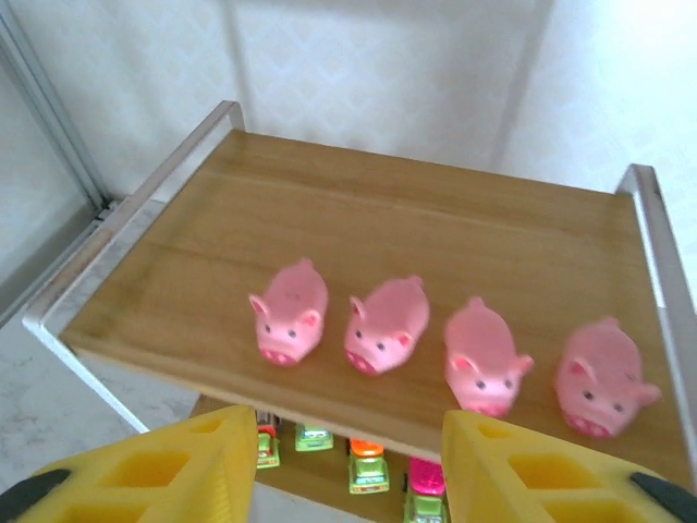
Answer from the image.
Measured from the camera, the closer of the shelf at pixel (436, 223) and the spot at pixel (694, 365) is the spot at pixel (694, 365).
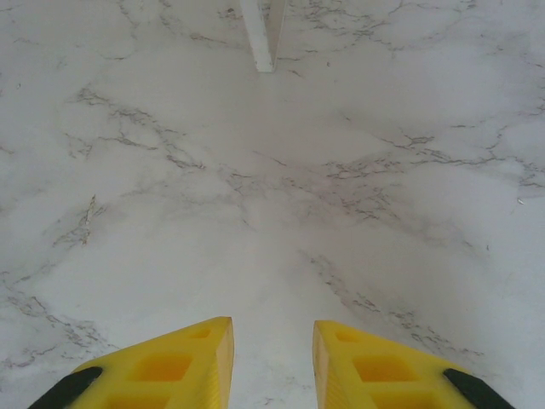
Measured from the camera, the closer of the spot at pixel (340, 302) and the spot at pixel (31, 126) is the spot at pixel (340, 302).
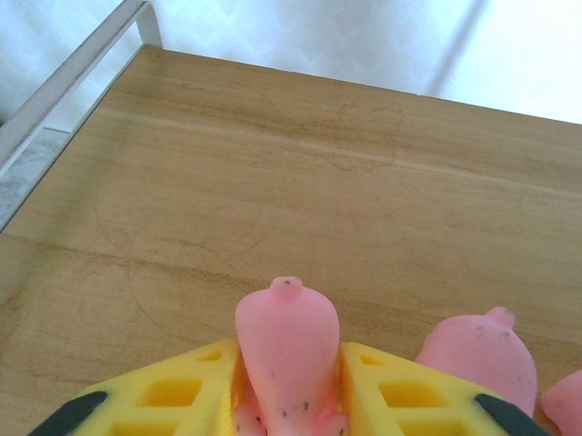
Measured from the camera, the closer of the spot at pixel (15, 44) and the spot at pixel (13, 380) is the spot at pixel (13, 380).
